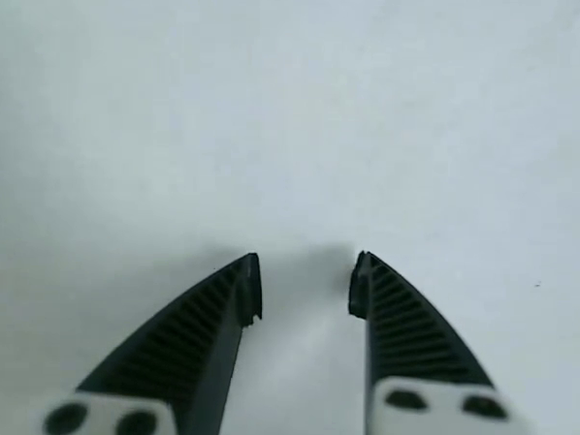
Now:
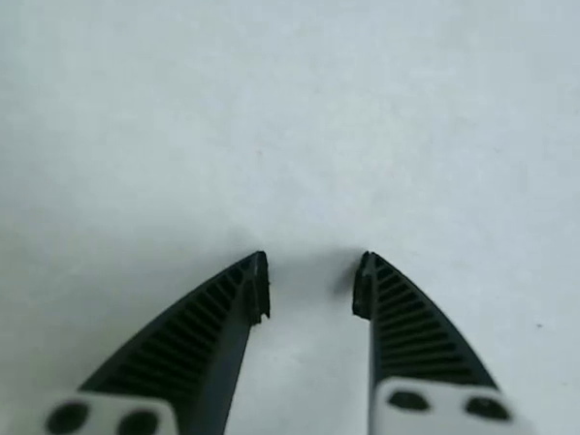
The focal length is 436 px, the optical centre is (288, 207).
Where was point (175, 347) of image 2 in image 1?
on the gripper
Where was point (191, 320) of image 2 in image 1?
on the gripper
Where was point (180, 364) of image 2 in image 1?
on the gripper
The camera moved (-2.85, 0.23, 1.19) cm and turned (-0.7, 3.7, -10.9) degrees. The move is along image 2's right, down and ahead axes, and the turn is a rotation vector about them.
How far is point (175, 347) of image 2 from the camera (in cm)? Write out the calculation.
Match in image 1: it moves with the camera, so can't triangulate
Depth by eye ≈ 9.3 cm
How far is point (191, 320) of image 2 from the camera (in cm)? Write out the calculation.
Match in image 1: it moves with the camera, so can't triangulate
Depth by eye ≈ 9.9 cm
